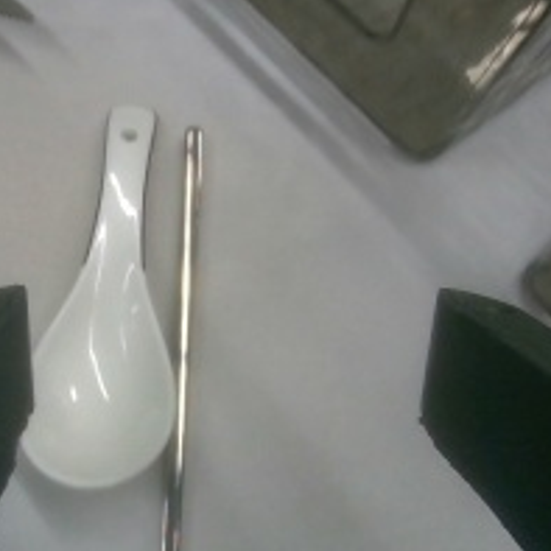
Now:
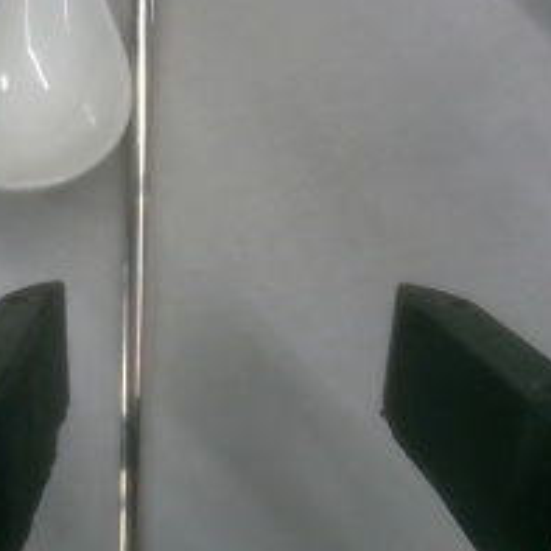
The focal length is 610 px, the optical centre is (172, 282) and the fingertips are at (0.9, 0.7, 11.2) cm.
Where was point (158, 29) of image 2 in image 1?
[196, 344]
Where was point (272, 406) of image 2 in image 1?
out of view
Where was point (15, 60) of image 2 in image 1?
[82, 374]
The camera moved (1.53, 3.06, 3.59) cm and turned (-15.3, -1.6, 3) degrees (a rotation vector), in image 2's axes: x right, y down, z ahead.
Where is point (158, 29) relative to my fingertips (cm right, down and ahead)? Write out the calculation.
In image 1: (196, 344)
Lens distortion: small
Corrected for the turn = (196, 344) rotated by (15.3, 1.6, -3) degrees = (212, 178)
Disparity in y = 178 - 29 = 149 px
Pixels from centre = 178 - 282 = -104 px
Depth = (focal length * move down - pixels from centre * move ahead) / disparity = (610 * 3.06 - (-104) * 3.59) / 149 = (1866.6 - (-373.36)) / 149 = 2239.96 / 149 = 15.0 cm
Right of the camera = (x - centre x) * depth / focal length = (158 - 172) * 15.0 / 610 = -0.3 cm
Down from the camera = (y - centre y) * depth / focal length = (29 - 282) * 15.0 / 610 = -6.2 cm
Offset = (right, down, depth) - fingertips = (-0.3, -6.2, 15.0) - (0.9, 0.7, 11.2) = (-1.2, -6.9, 3.8) cm
Is that point where the fingertips would close? no
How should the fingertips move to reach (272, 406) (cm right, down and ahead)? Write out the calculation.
In image 1: out of view, so can't triangulate
Estimated depth: about 13.9 cm
Right of the camera = (x - centre x) * depth / focal length = (272 - 172) * 13.9 / 610 = 2.3 cm
Down from the camera = (y - centre y) * depth / focal length = (406 - 282) * 13.9 / 610 = 2.8 cm
Offset = (right, down, depth) - fingertips = (2.3, 2.8, 13.9) - (0.9, 0.7, 11.2) = (1.4, 2.1, 2.7) cm
Is that point where the fingertips would close? no
